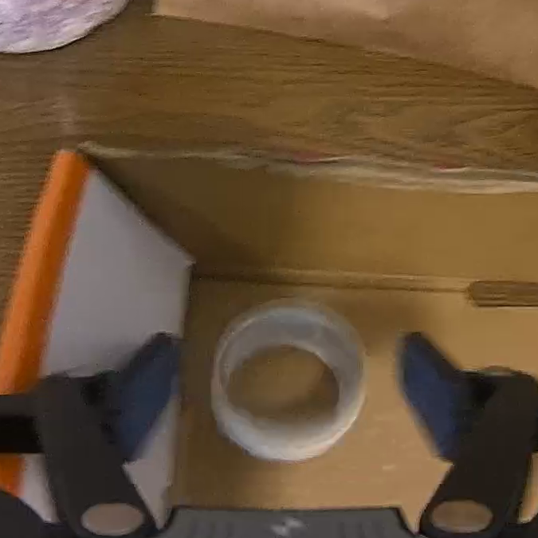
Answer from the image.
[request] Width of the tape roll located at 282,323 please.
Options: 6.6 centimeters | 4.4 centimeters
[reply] 4.4 centimeters
